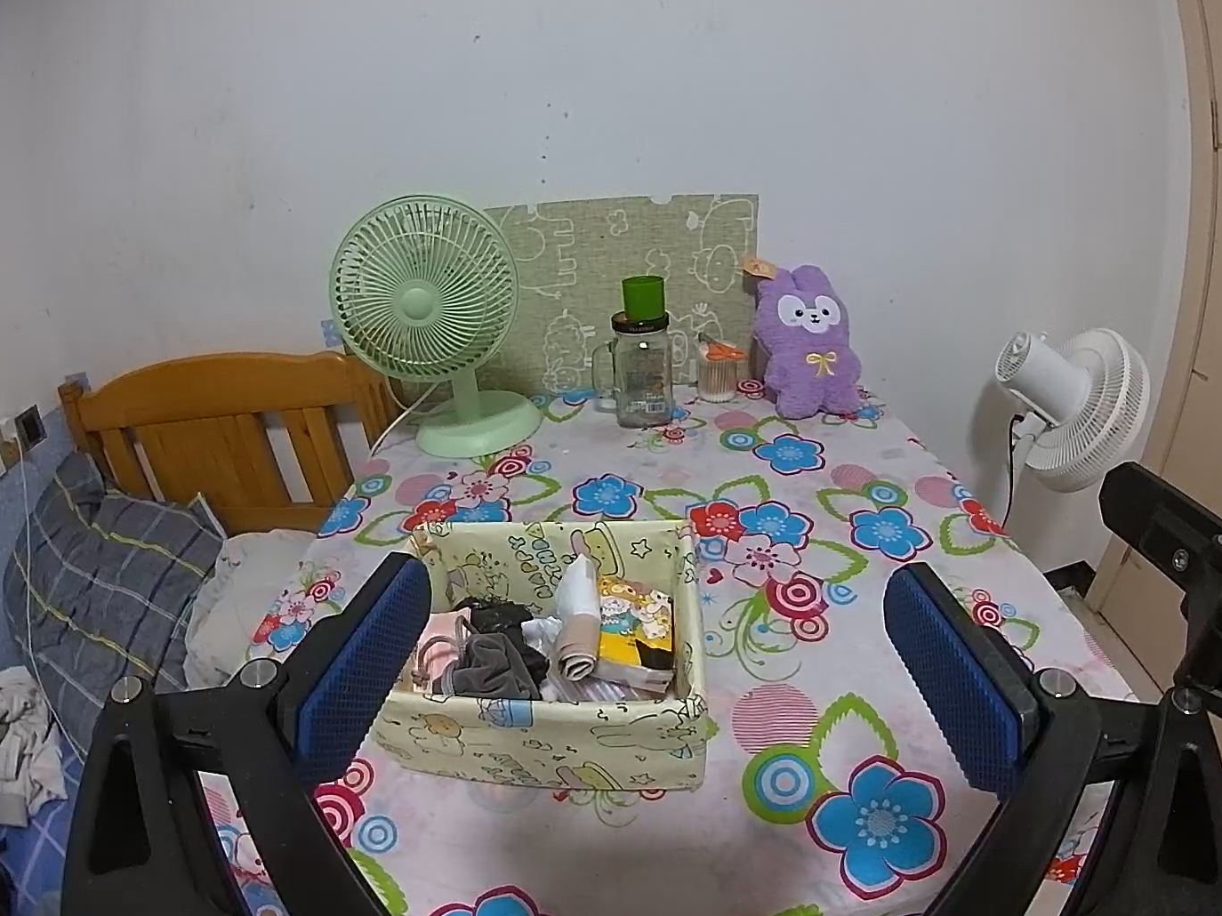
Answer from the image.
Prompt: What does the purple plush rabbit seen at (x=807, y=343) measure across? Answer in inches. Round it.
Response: 5

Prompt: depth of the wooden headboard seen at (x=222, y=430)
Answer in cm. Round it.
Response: 77

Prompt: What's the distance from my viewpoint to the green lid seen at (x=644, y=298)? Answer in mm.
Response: 649

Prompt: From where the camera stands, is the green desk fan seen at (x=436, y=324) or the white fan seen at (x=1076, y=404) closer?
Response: green desk fan

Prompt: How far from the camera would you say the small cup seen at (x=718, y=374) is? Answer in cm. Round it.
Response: 75

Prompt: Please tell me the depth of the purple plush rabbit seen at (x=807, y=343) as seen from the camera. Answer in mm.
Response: 698

